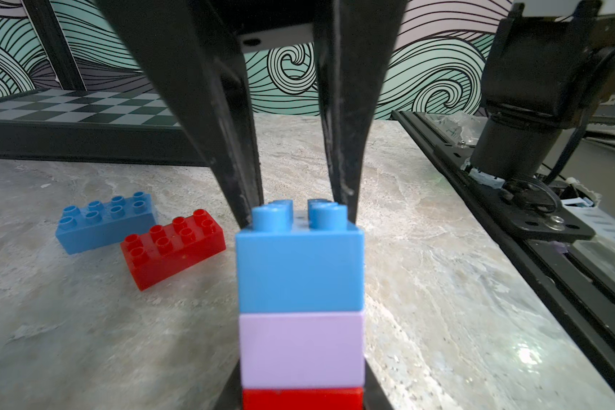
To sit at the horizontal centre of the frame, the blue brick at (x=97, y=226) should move right.
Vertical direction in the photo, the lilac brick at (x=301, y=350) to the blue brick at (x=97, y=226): up.
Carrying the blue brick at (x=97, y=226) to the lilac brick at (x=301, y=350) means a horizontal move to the right in the frame.
